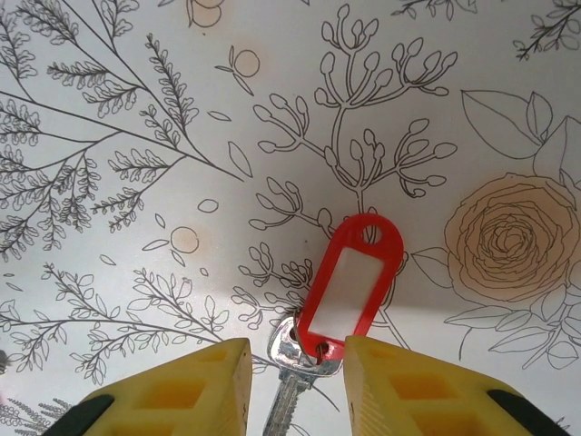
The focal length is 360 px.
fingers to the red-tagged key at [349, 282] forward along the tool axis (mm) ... 20
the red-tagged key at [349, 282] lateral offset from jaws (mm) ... 16 to the right
